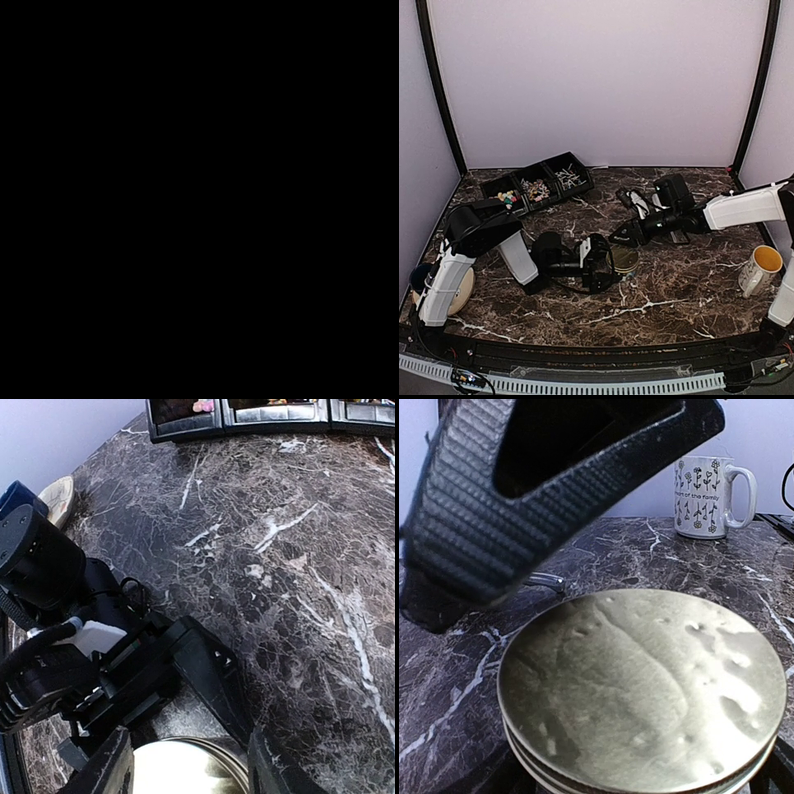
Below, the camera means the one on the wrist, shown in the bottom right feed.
Operator: How big is the gap between the gripper tips and the lid at column 643, row 679, in centimeters? Round it. Just the number.
Robot: 4
